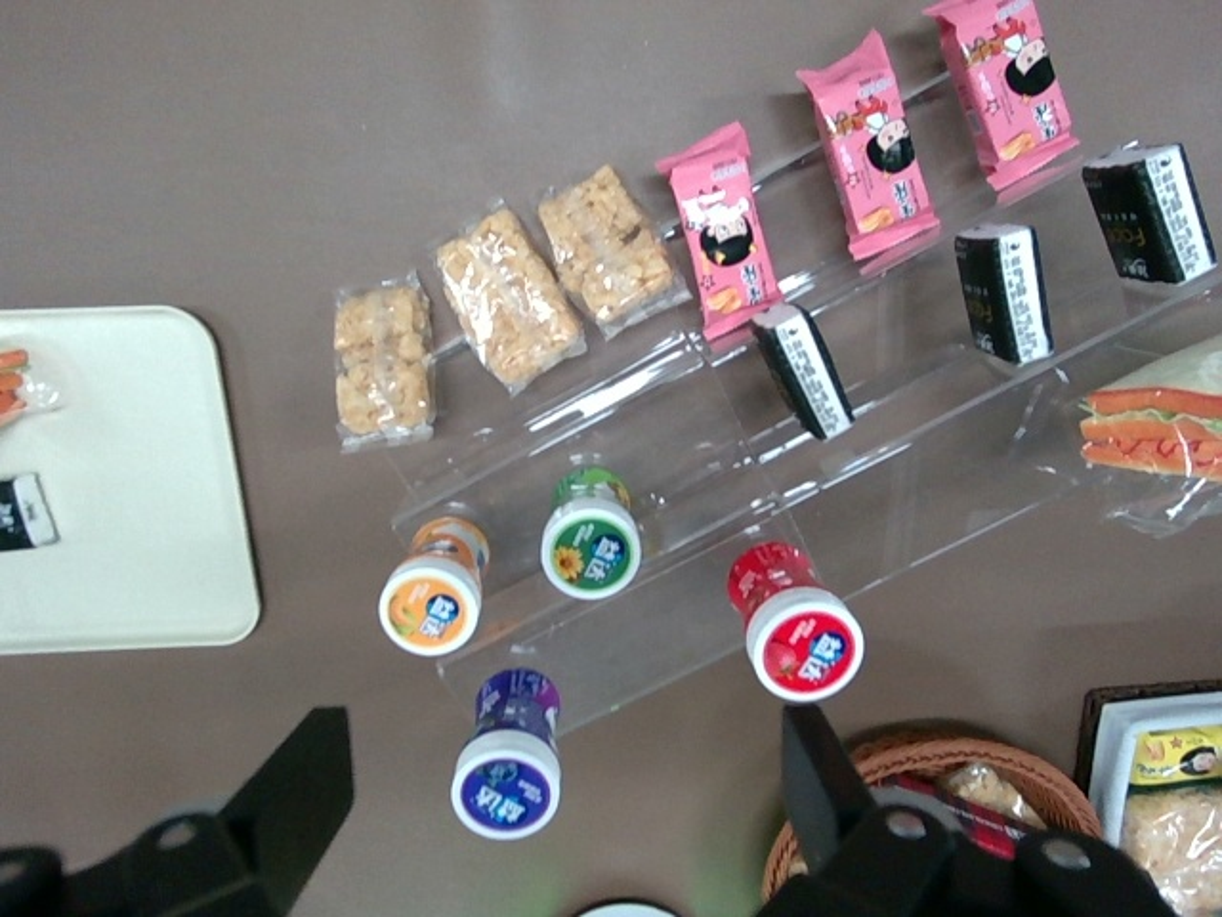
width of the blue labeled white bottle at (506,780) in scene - 4.8 centimeters
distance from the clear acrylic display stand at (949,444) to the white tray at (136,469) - 61.0 centimeters
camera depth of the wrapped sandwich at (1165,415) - 37.1 centimeters
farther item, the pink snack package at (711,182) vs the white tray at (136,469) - the white tray
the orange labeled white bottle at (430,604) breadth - 4.8 centimeters
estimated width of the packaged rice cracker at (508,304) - 7.0 centimeters
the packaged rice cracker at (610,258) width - 7.2 centimeters
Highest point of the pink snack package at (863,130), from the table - 6.7 centimeters
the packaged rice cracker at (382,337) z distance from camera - 50.1 centimeters
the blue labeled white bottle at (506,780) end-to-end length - 9.2 centimeters
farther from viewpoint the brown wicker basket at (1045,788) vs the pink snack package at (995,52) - the brown wicker basket
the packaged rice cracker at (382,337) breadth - 6.5 centimeters
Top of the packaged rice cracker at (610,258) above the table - 5.8 centimeters
